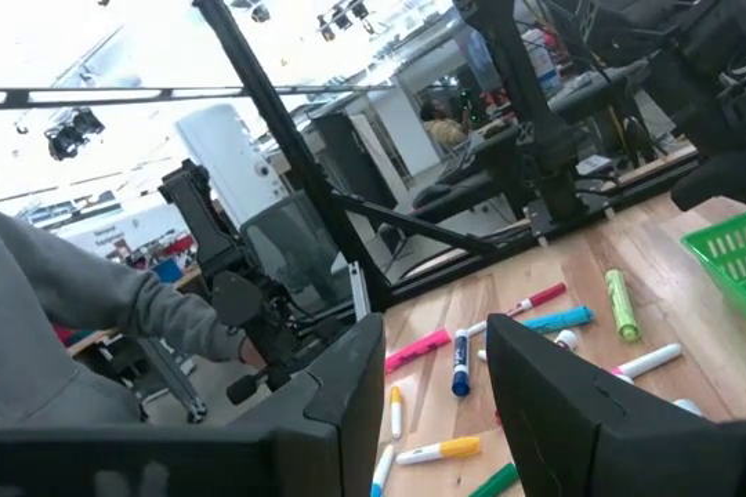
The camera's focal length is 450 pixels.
* **gripper advance to level with the blue marker at [576, 316]:** 312 mm.
* **the blue marker at [576, 316] left/right from fingers:** Right by 177 mm.
